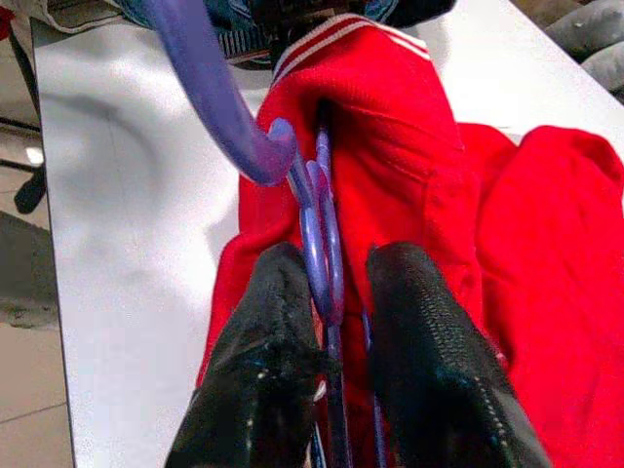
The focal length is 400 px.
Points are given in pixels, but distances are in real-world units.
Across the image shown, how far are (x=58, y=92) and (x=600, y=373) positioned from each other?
1.368 feet

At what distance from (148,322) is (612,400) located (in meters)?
0.282

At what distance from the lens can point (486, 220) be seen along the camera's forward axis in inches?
11.60

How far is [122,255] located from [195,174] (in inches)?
3.09

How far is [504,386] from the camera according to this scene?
0.187 ft

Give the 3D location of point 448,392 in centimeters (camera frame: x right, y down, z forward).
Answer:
(2.0, 2.3, 5.6)

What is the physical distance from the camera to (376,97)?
11.2 cm

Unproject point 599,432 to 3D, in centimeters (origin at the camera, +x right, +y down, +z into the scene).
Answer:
(16.8, 11.8, 22.7)

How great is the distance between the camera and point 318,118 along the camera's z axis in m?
0.124

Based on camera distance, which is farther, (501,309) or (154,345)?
(501,309)

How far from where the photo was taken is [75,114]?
0.278 m

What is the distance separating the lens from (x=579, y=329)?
0.860 feet

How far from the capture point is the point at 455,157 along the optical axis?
4.64 inches

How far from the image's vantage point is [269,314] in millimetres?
66

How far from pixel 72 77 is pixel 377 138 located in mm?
283

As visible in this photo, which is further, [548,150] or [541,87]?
[541,87]

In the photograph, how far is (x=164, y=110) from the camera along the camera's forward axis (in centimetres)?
30.3

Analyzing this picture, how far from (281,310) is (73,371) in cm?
17.2

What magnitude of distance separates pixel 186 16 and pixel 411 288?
0.181ft

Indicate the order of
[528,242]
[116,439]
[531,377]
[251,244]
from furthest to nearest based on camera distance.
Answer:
[528,242]
[531,377]
[116,439]
[251,244]

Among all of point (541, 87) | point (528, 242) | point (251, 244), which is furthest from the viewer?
point (541, 87)

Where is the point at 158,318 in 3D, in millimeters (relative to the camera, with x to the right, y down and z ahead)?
(-83, 48, 213)

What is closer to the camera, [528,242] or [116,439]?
[116,439]
